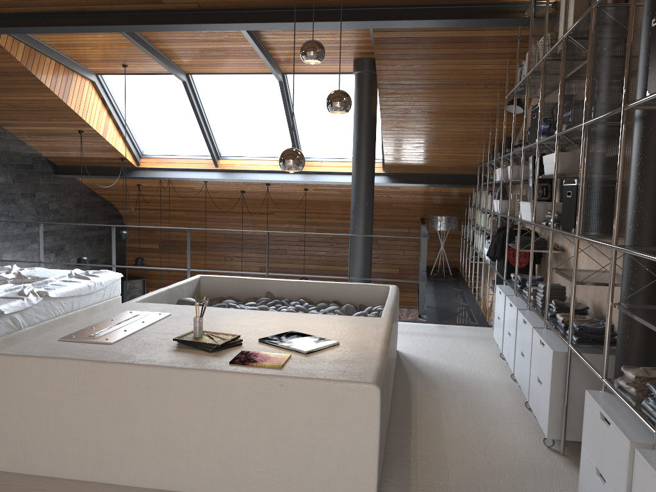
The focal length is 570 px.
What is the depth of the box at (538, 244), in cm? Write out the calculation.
Edge pixels: (519, 242), (547, 243)
Real size ≈ 23.4 cm
Apparent size = sqrt((547 - 519)^2 + (243 - 242)^2) = 28 px
Distance = focal length * real size / apparent size = 570 * 23.4 / 28 = 476.4 cm
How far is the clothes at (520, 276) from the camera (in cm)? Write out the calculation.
Edge pixels: (510, 276), (528, 276)
Real size ≈ 16.6 cm
Apparent size = 528 - 510 = 18 px
Distance = focal length * real size / apparent size = 570 * 16.6 / 18 = 525.7 cm
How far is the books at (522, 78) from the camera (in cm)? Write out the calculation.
Edge pixels: (523, 65), (521, 88)
Real size ≈ 21.1 cm
Apparent size = sqrt((523 - 521)^2 + (88 - 65)^2) = 23 px
Distance = focal length * real size / apparent size = 570 * 21.1 / 23 = 522.9 cm
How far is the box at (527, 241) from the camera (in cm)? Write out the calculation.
Edge pixels: (514, 242), (547, 242)
Real size ≈ 28.6 cm
Apparent size = 547 - 514 = 33 px
Distance = focal length * real size / apparent size = 570 * 28.6 / 33 = 494.0 cm
